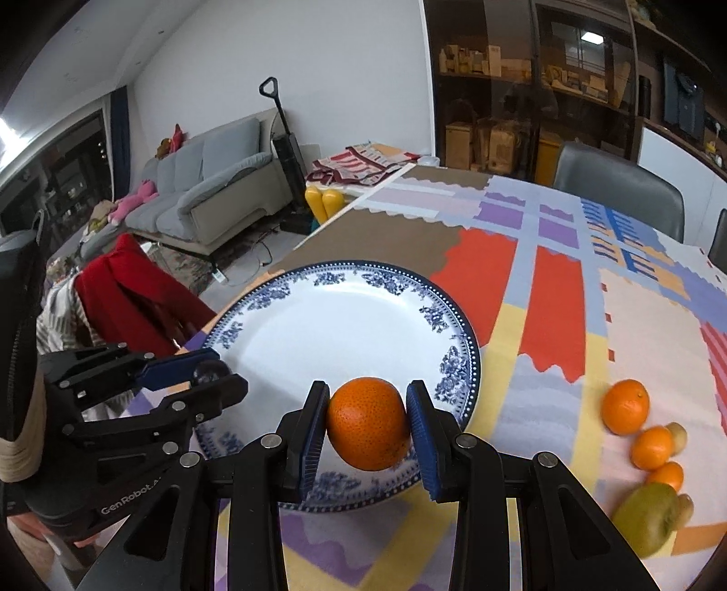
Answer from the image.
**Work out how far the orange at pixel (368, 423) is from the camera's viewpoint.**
~0.097 meters

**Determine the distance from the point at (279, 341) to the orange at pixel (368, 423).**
~0.146 meters

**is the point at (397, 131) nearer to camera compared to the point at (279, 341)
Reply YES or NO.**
NO

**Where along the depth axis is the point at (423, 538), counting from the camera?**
~0.114 meters

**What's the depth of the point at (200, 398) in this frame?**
~0.119 meters

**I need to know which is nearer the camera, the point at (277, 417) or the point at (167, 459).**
The point at (167, 459)

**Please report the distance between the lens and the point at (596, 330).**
~0.192 meters

